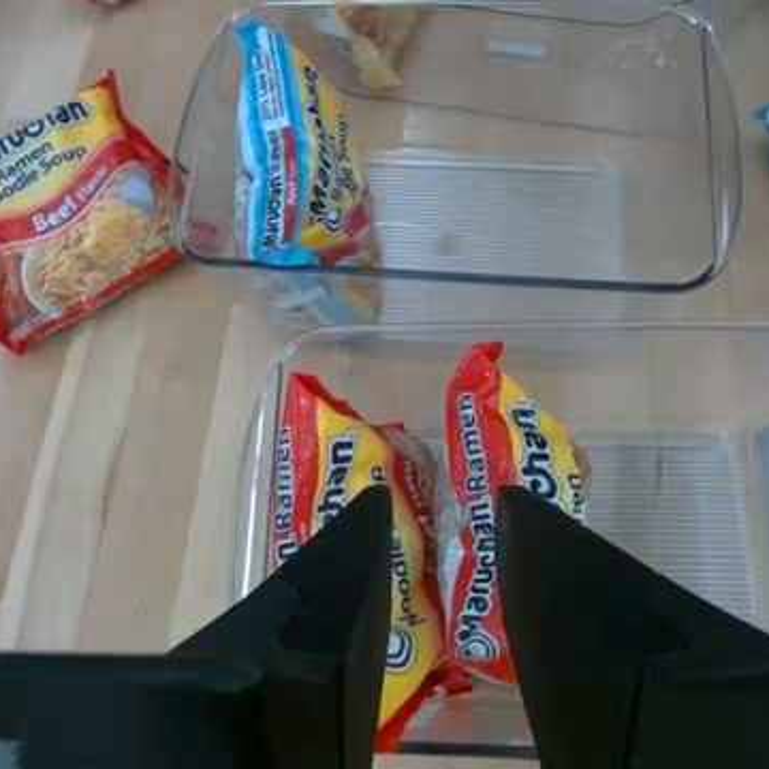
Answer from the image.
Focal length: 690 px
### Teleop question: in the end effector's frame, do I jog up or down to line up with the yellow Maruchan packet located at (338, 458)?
down

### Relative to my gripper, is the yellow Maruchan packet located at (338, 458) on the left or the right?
left

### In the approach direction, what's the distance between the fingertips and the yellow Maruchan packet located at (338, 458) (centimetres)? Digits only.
14.9

